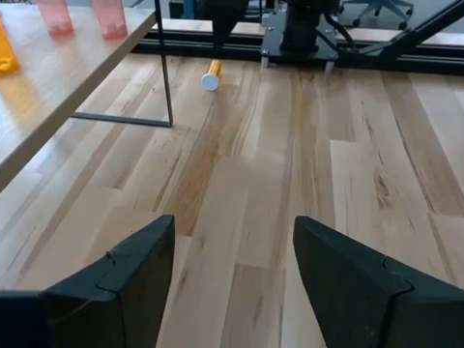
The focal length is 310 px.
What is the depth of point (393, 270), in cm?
6.8
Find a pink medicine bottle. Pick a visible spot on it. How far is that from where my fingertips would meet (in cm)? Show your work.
Where the fingertips would meet: at (240, 231), depth: about 11.0 cm
Pink medicine bottle: at (111, 25), depth: about 25.9 cm
Ahead = object depth - fingertip depth = 25.9 - 11.0 = 14.9 cm
Right of the fingertips: about -9.3 cm
Down from the fingertips: about -14.5 cm
Distance = sqrt(ahead^2 + right^2 + down^2) = sqrt(14.9^2 + (-9.3)^2 + (-14.5)^2) = 22.8 cm
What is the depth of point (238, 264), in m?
0.274
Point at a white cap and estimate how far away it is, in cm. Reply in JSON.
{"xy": [211, 80], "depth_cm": 47.3}
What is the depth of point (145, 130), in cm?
41.8
